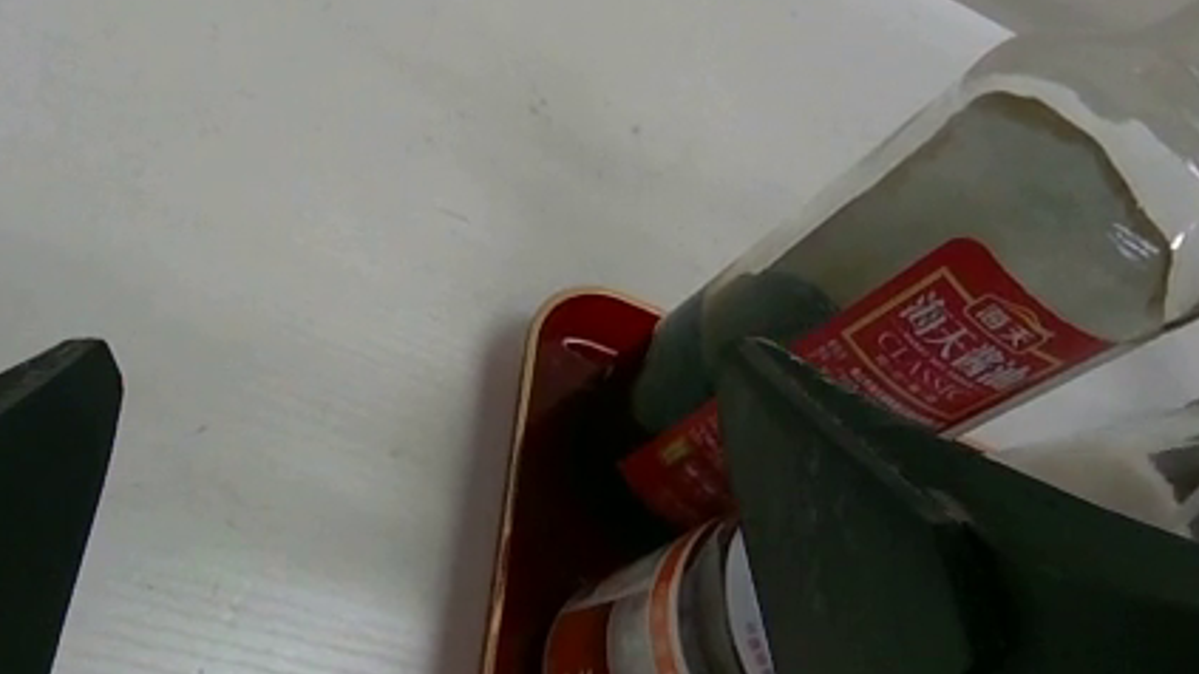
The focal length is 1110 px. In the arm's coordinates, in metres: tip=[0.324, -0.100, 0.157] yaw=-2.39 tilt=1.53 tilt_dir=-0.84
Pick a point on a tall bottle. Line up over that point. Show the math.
Tall bottle: pixel (1070, 205)
Going straight down, the gripper lands at: (148, 653)
Offset right in the image ~ 0.118 m
Offset up in the image ~ 0.049 m
Image right, in the arm's axes = (cos(yaw), sin(yaw)) = (cos(-2.39), sin(-2.39)) = (-0.731, -0.683)
Image up, in the arm's axes = (-sin(yaw), cos(yaw)) = (0.683, -0.731)
Move = offset right * image right + offset up * image up = 0.118 * (-0.731, -0.683) + 0.049 * (0.683, -0.731) = (-0.053, -0.116) m
New position = tip + move = (0.324, -0.100) + (-0.053, -0.116) = (0.271, -0.216) m
Length of the move = sqrt((-0.053)**2 + (-0.116)**2) = 0.128 m
Lined up before moving (within 0.02 m)? 0.128 >= 0.02, so no
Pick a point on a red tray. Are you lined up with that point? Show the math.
Red tray: pixel (571, 530)
Going straight down, the gripper lands at: (148, 653)
Offset right in the image ~ 0.107 m
Offset up in the image ~ 0.043 m
Image right, in the arm's axes = (cos(yaw), sin(yaw)) = (cos(-2.39), sin(-2.39)) = (-0.731, -0.683)
Image up, in the arm's axes = (-sin(yaw), cos(yaw)) = (0.683, -0.731)
Move = offset right * image right + offset up * image up = 0.107 * (-0.731, -0.683) + 0.043 * (0.683, -0.731) = (-0.049, -0.105) m
New position = tip + move = (0.324, -0.100) + (-0.049, -0.105) = (0.275, -0.205) m
Length of the move = sqrt((-0.049)**2 + (-0.105)**2) = 0.116 m
Lined up (within 0.02 m)? 0.116 >= 0.02, so no
